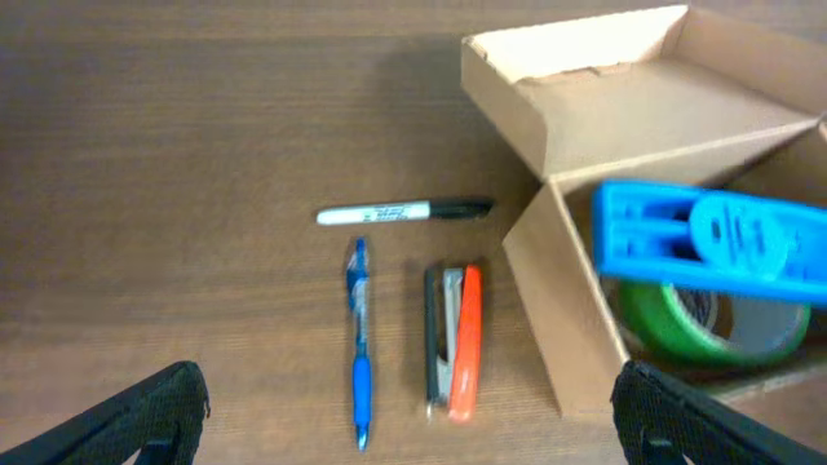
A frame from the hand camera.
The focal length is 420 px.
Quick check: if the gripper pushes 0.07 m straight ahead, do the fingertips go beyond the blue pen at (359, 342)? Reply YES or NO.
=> NO.
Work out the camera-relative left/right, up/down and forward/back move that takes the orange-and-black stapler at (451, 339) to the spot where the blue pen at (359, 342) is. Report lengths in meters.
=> 0.063 m left, 0.004 m down and 0.005 m forward.
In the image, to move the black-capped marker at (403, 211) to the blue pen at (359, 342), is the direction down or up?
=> Down.
